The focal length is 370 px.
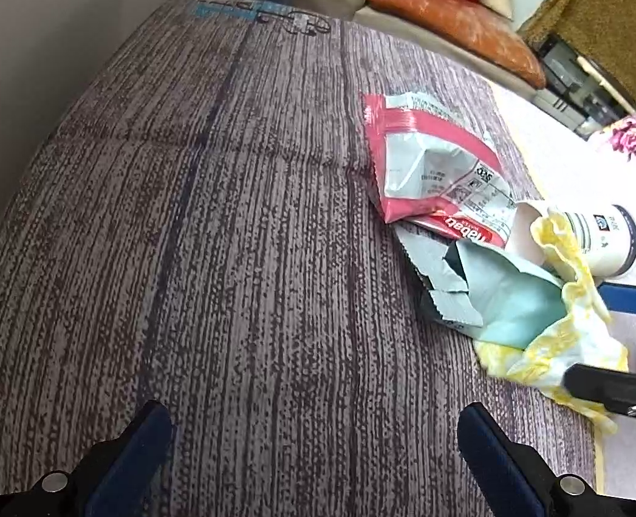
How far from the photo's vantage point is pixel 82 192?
0.142 metres

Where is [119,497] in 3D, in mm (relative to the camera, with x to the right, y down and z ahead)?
(-47, 54, 65)

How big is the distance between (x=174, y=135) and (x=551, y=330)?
0.195 m

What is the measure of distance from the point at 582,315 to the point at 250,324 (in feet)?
0.455

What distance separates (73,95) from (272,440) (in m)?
0.219

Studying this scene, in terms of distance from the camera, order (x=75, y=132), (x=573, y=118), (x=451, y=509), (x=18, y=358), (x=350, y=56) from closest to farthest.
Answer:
1. (x=18, y=358)
2. (x=451, y=509)
3. (x=75, y=132)
4. (x=350, y=56)
5. (x=573, y=118)

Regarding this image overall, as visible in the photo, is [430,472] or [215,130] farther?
[215,130]

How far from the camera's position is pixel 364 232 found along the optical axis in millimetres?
179

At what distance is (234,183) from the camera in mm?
169

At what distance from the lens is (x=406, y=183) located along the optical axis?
15.7 centimetres

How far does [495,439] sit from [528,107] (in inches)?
16.50

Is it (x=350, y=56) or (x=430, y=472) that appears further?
(x=350, y=56)

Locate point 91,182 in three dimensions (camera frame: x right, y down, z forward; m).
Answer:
(-0.102, -0.038, 0.146)

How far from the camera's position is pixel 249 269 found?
14.9 centimetres

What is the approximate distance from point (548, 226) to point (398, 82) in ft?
0.611

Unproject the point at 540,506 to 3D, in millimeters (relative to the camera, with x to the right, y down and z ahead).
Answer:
(49, 51, 57)

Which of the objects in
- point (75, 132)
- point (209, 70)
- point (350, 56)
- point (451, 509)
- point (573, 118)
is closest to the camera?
point (451, 509)

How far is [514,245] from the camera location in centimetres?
17.9

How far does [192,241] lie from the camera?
14.7cm

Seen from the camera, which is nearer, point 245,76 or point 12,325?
point 12,325

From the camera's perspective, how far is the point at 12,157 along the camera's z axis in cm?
14.1

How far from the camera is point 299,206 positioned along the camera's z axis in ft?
0.570

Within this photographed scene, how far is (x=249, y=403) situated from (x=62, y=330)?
0.075 meters
